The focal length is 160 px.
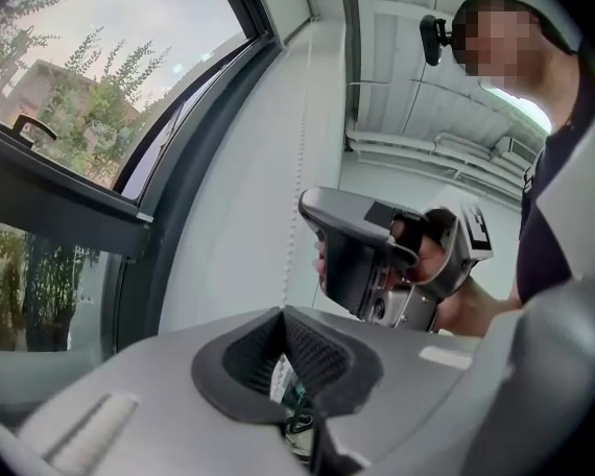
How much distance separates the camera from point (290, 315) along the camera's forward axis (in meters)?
0.10

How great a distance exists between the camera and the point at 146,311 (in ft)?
0.68

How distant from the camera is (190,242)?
0.25m

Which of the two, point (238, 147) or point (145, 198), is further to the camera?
point (238, 147)

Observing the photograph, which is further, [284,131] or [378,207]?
[284,131]

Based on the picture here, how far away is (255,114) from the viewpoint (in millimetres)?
293

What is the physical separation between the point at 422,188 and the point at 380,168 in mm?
600

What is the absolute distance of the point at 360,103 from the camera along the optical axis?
122.0cm

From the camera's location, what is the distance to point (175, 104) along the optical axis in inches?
11.18

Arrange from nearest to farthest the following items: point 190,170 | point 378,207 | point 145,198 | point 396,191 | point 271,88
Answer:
point 378,207
point 145,198
point 190,170
point 271,88
point 396,191

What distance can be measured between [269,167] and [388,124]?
2.14 m

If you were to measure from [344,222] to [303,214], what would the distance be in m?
0.04

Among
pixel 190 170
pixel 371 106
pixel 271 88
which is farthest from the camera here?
pixel 371 106

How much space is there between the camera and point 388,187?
5.827ft

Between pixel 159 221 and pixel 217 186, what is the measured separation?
134mm

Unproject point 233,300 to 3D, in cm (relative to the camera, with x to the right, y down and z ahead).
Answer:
(-9.3, 9.3, 21.3)

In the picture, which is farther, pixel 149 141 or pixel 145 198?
pixel 149 141

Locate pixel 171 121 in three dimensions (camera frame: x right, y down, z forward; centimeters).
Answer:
(-33.2, -31.4, 28.1)

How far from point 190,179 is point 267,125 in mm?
190

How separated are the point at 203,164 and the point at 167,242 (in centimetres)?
17.2

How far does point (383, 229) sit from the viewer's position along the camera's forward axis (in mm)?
108

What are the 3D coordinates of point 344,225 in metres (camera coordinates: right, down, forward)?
(0.036, -0.009, 0.118)

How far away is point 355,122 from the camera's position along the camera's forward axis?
4.832 feet
